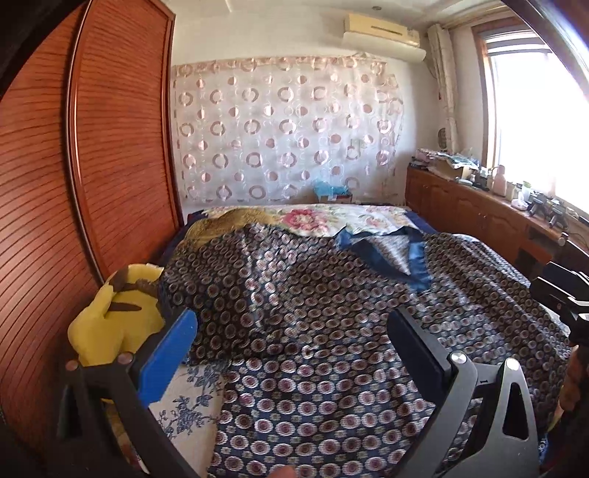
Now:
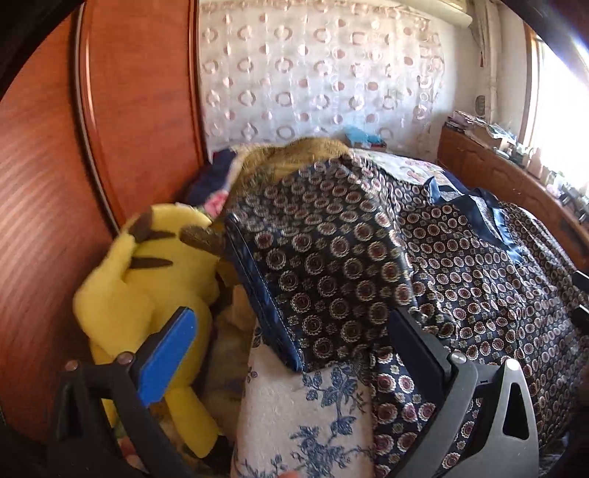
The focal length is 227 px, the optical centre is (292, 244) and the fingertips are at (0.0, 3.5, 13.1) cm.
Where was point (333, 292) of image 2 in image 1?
[209, 318]
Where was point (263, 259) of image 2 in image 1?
[171, 298]
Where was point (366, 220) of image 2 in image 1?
[232, 273]
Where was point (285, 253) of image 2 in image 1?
[182, 295]
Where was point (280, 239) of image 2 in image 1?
[180, 287]
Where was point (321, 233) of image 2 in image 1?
[202, 283]
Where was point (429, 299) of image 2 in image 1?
[281, 326]
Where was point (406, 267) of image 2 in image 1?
[253, 302]
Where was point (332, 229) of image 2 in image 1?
[209, 280]
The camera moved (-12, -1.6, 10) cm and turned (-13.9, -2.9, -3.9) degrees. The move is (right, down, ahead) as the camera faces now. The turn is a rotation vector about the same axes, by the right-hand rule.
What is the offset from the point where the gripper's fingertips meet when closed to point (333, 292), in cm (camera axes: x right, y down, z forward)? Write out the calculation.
Same point in image 1: (209, 318)
Lens distortion: too large to triangulate
Estimated depth ≈ 16.2 cm
Right of the camera = (x - centre x) · depth / focal length = (333 - 292) · 16.2 / 227 = 2.9 cm
Down from the camera = (y - centre y) · depth / focal length = (292 - 244) · 16.2 / 227 = 3.4 cm
Offset = (right, down, depth) - fingertips = (2.9, 3.4, 16.2) - (0.0, 3.5, 13.1) = (2.9, -0.1, 3.1) cm
Is that point where the fingertips would close? no
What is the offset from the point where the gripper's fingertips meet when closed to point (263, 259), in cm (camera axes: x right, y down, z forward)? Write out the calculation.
Same point in image 1: (171, 298)
Lens distortion: too large to triangulate
Estimated depth ≈ 17.1 cm
Right of the camera = (x - centre x) · depth / focal length = (263 - 292) · 17.1 / 227 = -2.2 cm
Down from the camera = (y - centre y) · depth / focal length = (259 - 244) · 17.1 / 227 = 1.1 cm
Offset = (right, down, depth) - fingertips = (-2.2, 1.1, 17.1) - (0.0, 3.5, 13.1) = (-2.2, -2.4, 4.0) cm
Is that point where the fingertips would close? no
